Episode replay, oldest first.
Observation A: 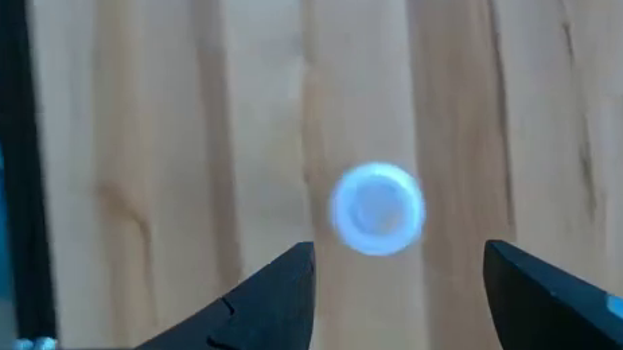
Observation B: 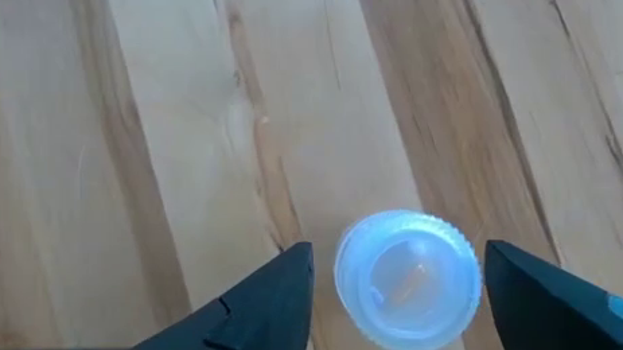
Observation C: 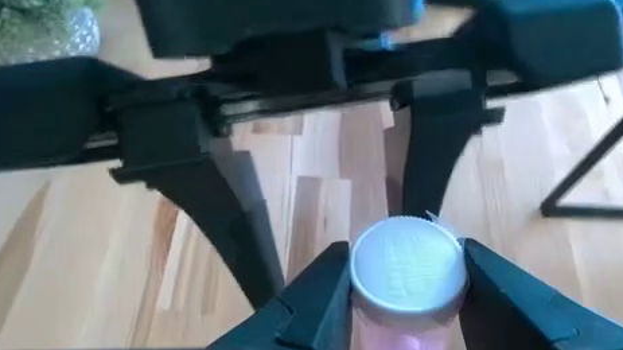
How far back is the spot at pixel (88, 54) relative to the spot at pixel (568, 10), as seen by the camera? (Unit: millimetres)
~284 millimeters.

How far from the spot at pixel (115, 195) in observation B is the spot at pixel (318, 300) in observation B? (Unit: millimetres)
~81 millimeters.

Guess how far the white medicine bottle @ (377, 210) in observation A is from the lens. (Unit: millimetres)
~206 millimeters.

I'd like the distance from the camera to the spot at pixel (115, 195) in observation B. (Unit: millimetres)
~162 millimeters.

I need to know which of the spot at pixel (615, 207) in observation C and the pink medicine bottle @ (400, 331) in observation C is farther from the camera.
The spot at pixel (615, 207) in observation C.

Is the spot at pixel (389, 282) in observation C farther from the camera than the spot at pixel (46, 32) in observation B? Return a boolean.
False

